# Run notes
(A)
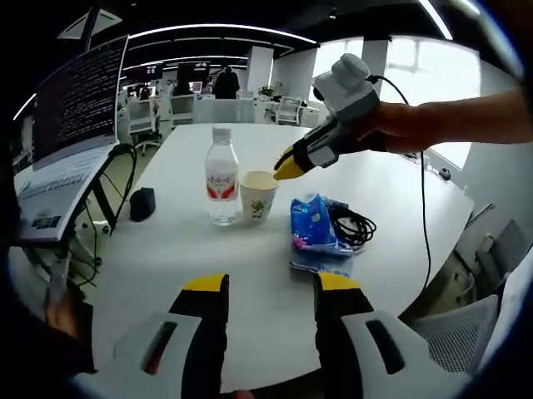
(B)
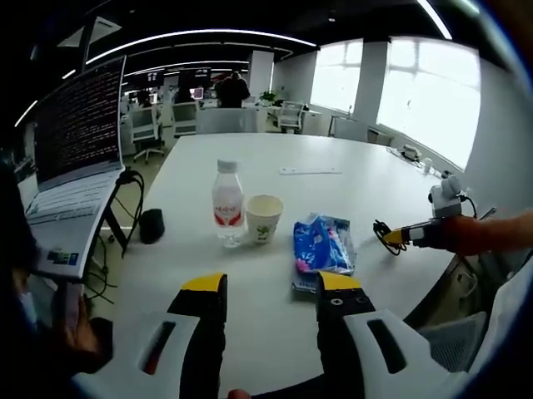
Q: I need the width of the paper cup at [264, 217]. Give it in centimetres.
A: 5.8 cm.
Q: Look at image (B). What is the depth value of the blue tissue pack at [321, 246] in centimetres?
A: 31.2 cm.
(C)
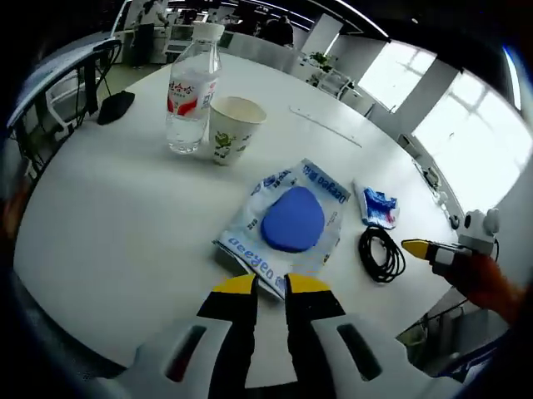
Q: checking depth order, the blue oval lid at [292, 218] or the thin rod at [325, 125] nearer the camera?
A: The blue oval lid.
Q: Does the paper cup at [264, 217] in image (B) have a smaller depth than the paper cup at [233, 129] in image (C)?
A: No.
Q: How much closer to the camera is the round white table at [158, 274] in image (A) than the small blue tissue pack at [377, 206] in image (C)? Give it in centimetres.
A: 12.3 cm.
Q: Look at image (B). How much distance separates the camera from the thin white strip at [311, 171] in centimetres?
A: 67.7 cm.
